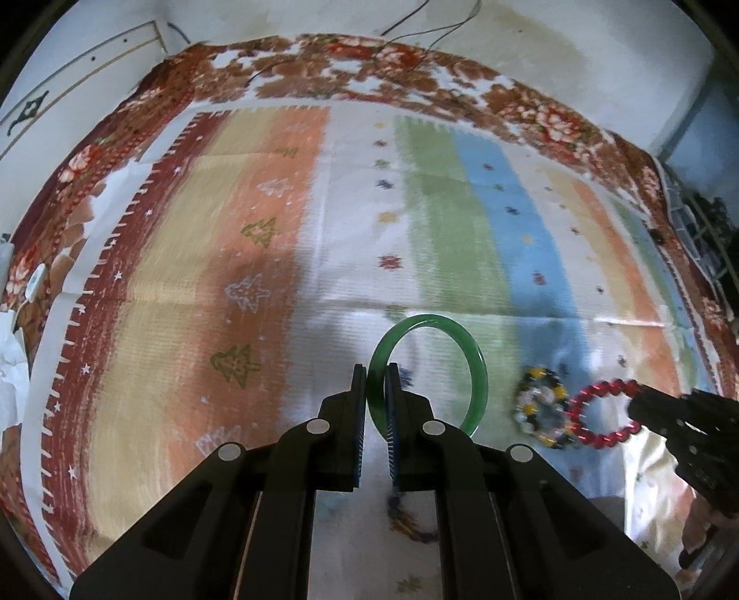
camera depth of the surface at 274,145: 13.6 inches.
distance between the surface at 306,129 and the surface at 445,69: 22.7 inches.
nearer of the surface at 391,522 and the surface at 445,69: The surface at 391,522.
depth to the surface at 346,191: 12.6 inches.
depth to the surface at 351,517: 6.4 inches.
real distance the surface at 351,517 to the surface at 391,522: 1.2 inches.
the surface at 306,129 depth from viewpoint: 15.0 inches.
